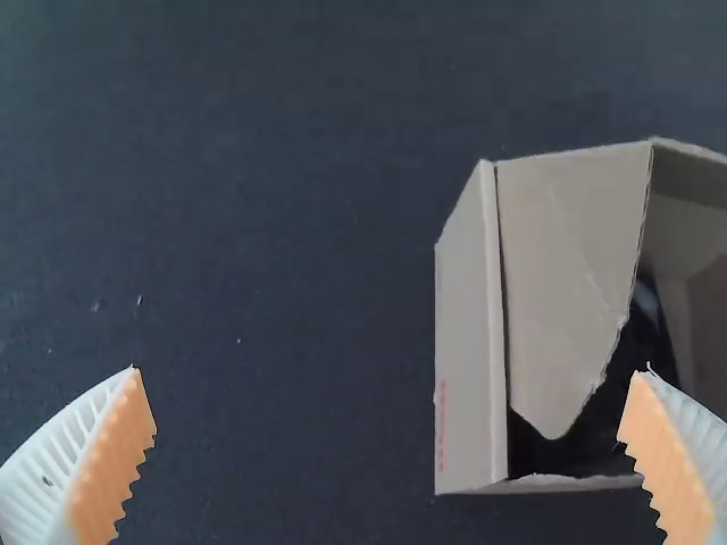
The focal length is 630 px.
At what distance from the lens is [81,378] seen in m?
0.281

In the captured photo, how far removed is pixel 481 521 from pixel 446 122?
0.765 feet

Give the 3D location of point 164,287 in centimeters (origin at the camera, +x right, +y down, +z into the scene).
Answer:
(-11.8, 0.2, 30.6)

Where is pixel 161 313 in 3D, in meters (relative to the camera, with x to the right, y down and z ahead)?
(-0.117, 0.015, 0.301)

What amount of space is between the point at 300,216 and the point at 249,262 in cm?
3.8

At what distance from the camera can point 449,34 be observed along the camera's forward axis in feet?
1.321

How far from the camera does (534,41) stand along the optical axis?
41.7 cm

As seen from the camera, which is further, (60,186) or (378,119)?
(378,119)

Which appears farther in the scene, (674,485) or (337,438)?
(337,438)

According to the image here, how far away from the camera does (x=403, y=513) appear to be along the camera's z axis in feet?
0.943

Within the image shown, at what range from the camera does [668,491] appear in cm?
9.9

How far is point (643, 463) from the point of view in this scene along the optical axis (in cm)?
11.2

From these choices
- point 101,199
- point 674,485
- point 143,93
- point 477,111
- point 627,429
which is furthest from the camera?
point 477,111

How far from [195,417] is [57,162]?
0.577 feet

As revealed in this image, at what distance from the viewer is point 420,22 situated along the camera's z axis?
15.84 inches

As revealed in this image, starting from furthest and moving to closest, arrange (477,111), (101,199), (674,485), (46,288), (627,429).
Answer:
(477,111) → (101,199) → (46,288) → (627,429) → (674,485)

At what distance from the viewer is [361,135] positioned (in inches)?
14.12

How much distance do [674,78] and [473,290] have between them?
1.054 ft

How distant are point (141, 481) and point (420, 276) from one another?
18.2 cm

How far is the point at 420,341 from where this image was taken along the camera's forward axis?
321mm

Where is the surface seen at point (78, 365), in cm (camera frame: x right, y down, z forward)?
(-16.1, 4.2, 28.3)

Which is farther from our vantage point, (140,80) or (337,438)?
(140,80)
